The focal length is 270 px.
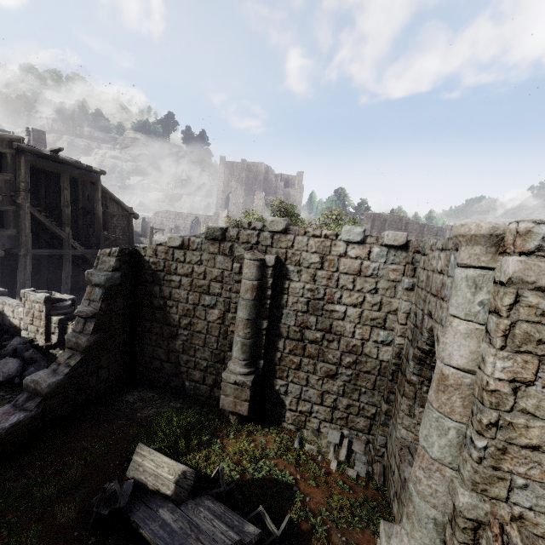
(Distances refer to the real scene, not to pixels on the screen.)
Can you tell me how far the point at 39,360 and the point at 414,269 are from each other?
13643 mm

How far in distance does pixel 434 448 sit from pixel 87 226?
24213 millimetres

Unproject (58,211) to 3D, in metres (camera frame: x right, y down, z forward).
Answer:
(-14.52, -4.13, 18.47)

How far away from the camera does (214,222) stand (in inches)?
1849

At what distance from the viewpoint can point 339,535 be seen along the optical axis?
19.0 feet

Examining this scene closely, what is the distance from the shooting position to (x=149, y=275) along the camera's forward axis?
32.6ft

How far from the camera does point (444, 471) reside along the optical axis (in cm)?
340

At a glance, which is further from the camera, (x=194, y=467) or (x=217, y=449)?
(x=217, y=449)

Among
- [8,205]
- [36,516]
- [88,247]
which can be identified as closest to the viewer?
[36,516]

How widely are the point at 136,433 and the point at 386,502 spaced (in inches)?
273

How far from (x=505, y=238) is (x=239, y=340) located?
23.2 ft

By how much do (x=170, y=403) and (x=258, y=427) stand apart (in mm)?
3223

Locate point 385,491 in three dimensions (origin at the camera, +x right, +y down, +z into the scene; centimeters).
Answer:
(294, 571, 709)

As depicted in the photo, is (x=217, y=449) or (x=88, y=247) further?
(x=88, y=247)

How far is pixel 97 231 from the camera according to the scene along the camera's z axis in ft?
62.7

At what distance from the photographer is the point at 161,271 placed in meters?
9.78

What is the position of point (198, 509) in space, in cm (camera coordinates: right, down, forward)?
(-149, 479, 551)

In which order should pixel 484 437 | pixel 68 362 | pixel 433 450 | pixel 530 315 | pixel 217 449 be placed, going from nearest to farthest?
pixel 530 315, pixel 484 437, pixel 433 450, pixel 217 449, pixel 68 362

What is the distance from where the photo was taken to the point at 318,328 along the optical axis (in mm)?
8484

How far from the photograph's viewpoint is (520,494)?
2910mm

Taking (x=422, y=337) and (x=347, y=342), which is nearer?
(x=422, y=337)

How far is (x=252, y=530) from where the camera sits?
16.1 feet

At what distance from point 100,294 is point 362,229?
8.43m
